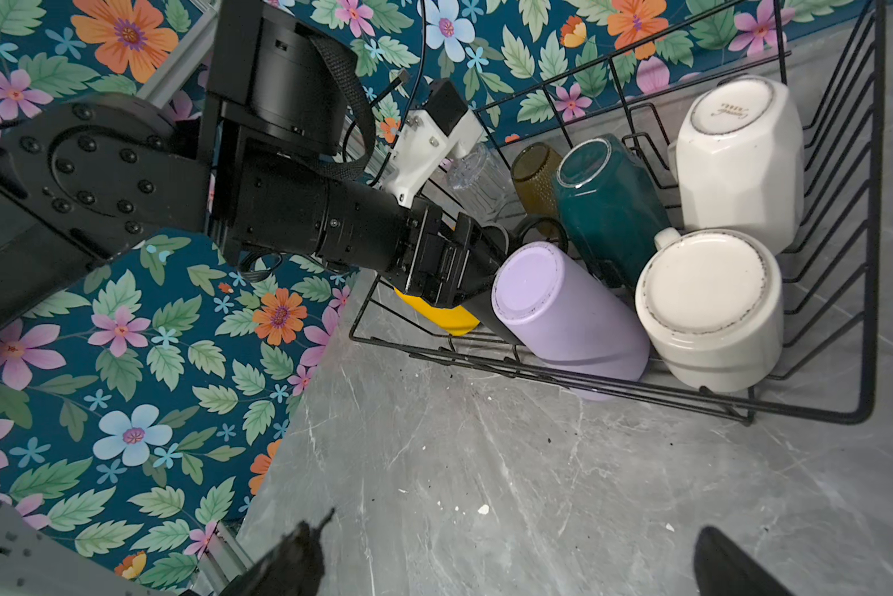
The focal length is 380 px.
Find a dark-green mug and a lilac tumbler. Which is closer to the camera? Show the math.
Dark-green mug: at (610, 206), depth ≈ 29.6 cm
Lilac tumbler: at (569, 318), depth ≈ 25.4 cm
Compare the depths: 25.4 < 29.6
Closer: lilac tumbler
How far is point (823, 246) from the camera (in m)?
0.30
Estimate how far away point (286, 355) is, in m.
0.76
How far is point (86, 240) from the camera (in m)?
0.19
